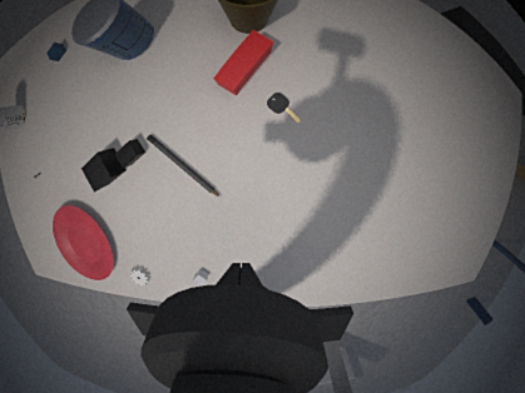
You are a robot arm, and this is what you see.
> fingertips—the pen distance?
212 mm
> Relative to where the hand is now, is the can @ (120, 40) left or right?
Left
> does the tool need to go right to center on the block @ (129, 153)
True or false?
False
> The block @ (243, 63) — how far ahead of the fingertips along the approach axis?
156 mm
> how far forward along the approach axis is the key relative to the finger tips
196 mm
